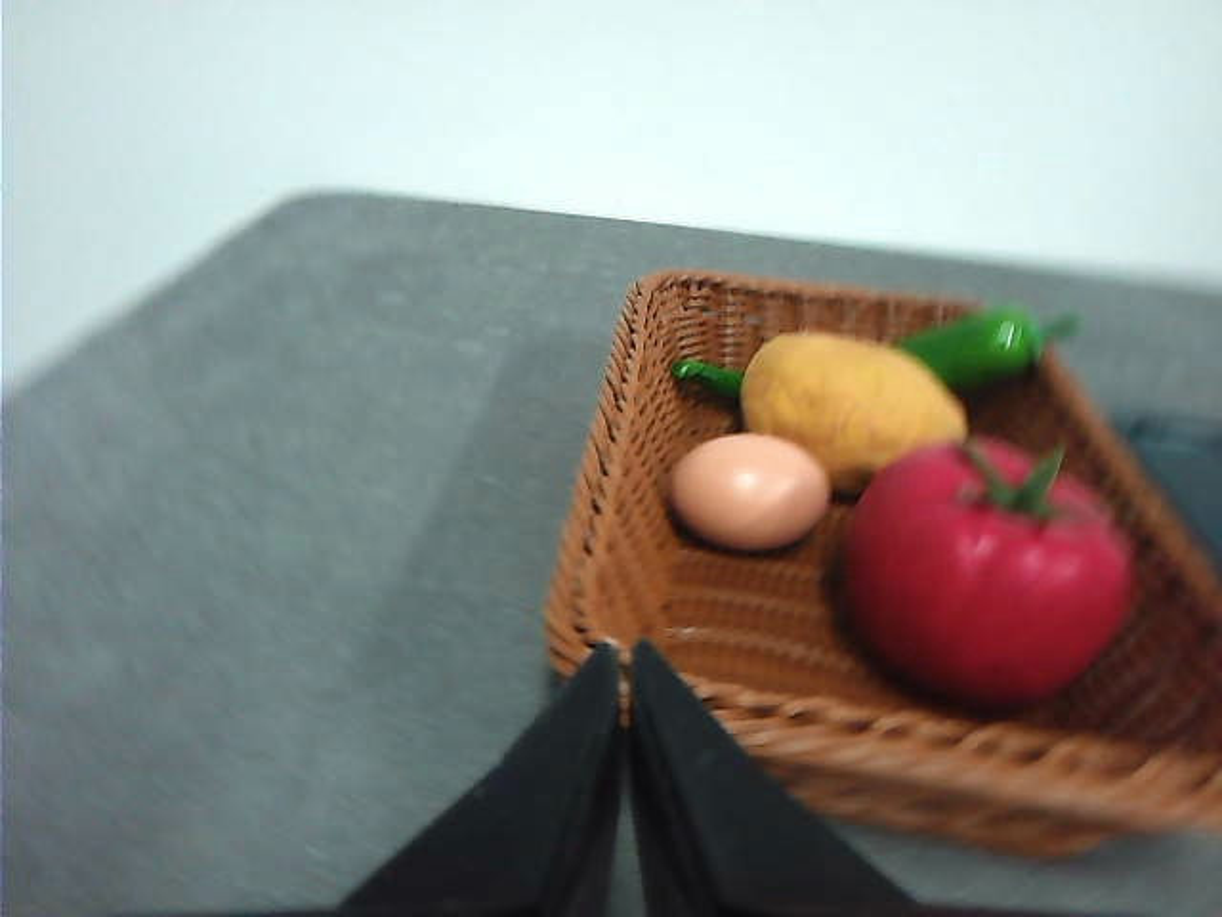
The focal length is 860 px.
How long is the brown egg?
6 centimetres.
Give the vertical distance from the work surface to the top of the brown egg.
5 centimetres.
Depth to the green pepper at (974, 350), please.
38 centimetres.
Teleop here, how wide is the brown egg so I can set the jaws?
4 centimetres.
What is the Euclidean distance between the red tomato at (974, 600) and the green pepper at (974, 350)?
17 centimetres.
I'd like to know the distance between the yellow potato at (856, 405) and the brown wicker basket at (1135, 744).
15 centimetres.
